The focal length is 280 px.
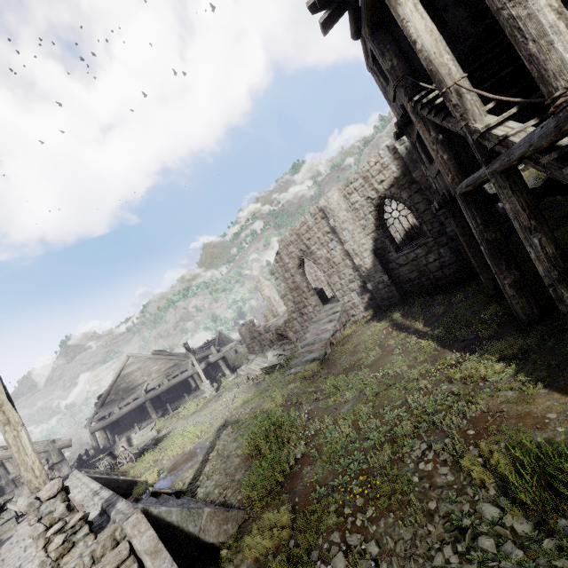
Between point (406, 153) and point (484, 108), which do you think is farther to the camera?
point (406, 153)

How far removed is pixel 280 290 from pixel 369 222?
867 cm

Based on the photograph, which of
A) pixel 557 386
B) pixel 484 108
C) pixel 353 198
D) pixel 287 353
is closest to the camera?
pixel 557 386

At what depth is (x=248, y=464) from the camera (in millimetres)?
8125

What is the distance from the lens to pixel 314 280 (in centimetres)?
3203

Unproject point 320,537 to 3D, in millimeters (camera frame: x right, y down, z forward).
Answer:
(571, 3931, 4406)

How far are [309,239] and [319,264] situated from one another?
180 cm

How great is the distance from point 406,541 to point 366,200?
14.4m

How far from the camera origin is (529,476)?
3.32 m

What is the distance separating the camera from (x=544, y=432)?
4.11 m

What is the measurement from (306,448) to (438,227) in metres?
11.5

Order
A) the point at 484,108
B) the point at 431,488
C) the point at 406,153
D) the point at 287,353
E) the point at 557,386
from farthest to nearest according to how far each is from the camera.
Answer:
the point at 287,353 > the point at 406,153 > the point at 484,108 > the point at 557,386 > the point at 431,488

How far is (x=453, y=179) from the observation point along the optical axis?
290 inches

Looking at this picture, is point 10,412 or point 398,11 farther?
point 398,11

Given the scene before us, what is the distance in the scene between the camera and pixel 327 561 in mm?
4020

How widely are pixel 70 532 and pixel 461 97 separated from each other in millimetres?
10225

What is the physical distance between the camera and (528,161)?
4.20m

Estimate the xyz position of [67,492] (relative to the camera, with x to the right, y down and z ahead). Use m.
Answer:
(-4.06, 3.90, 5.32)

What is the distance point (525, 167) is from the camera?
13.7 feet

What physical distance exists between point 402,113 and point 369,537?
401 inches

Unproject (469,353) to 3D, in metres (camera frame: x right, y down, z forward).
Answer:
(5.19, 1.94, 7.93)

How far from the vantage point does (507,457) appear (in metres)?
3.91

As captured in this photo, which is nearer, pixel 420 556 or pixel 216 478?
pixel 420 556
